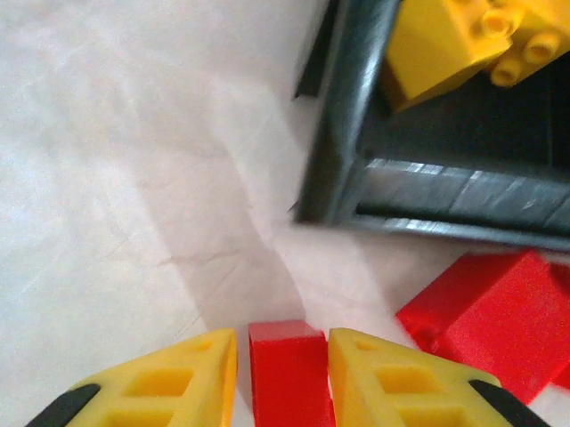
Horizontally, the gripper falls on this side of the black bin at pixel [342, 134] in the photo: left
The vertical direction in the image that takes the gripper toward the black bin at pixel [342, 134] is up.
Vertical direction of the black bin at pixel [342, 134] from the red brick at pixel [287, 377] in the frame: up
